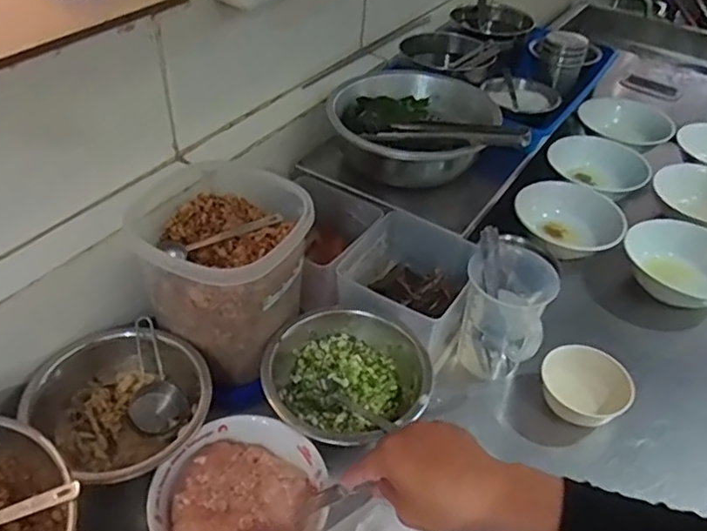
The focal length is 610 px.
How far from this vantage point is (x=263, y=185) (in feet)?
2.195

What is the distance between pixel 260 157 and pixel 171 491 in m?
0.420

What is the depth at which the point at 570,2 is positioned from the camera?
1511mm

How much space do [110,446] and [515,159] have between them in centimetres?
62.1

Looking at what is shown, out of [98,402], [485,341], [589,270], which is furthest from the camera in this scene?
[589,270]

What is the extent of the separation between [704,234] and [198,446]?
0.684 metres

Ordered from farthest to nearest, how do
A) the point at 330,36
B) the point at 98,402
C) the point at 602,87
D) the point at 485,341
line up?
the point at 602,87, the point at 330,36, the point at 485,341, the point at 98,402

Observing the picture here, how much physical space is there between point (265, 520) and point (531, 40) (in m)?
0.888

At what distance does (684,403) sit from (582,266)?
19.8 cm

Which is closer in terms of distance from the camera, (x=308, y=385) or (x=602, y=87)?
(x=308, y=385)

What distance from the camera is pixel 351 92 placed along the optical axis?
80.7 cm

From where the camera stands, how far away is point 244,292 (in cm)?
56.8

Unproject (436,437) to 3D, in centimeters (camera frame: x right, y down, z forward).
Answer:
(5.7, 11.8, 41.9)

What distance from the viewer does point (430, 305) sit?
0.725m

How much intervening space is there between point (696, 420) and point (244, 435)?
18.88 inches

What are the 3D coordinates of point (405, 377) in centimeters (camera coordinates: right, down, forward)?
(5.5, 11.9, 64.9)

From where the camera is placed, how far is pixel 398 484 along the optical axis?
1.376 feet

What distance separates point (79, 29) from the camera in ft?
1.816

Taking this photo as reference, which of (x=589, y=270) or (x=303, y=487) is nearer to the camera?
(x=303, y=487)

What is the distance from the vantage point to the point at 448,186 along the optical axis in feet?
2.732

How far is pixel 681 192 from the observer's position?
0.920m

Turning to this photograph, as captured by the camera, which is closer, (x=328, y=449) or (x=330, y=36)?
(x=328, y=449)

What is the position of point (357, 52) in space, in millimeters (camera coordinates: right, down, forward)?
(6, -327, 935)
